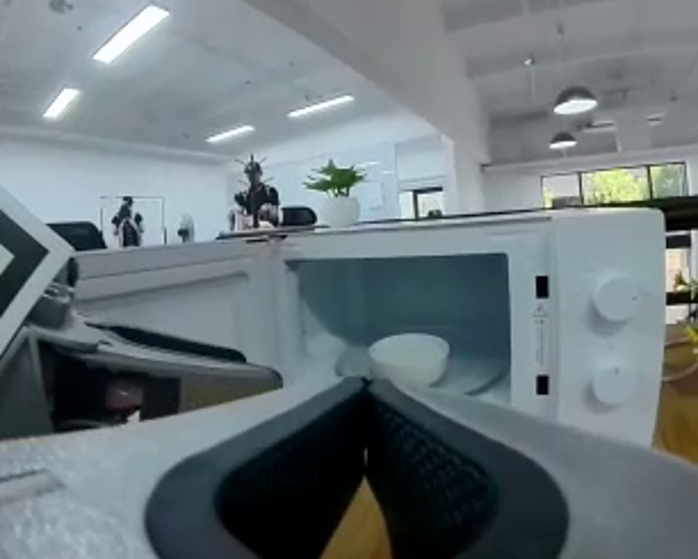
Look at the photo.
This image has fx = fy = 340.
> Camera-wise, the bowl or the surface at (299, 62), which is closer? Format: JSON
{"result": "bowl"}
